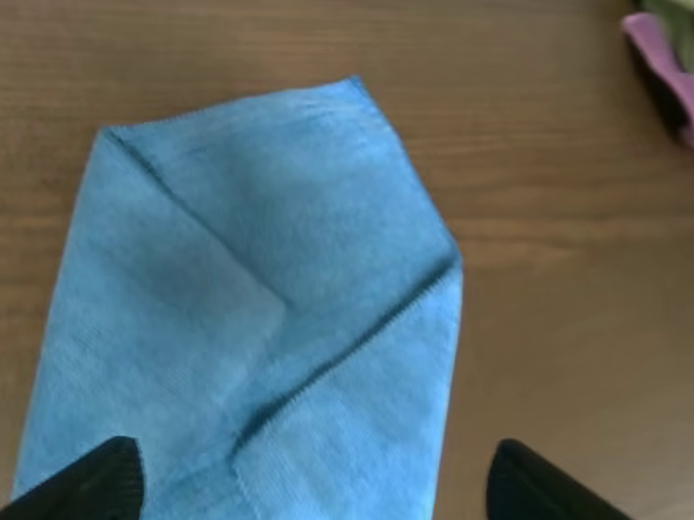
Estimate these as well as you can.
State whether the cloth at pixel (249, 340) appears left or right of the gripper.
left
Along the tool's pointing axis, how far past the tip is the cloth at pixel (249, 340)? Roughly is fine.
about 14 centimeters
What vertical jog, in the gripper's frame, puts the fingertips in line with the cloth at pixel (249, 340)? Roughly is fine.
down by 6 centimeters
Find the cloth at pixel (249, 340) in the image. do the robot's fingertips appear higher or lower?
lower
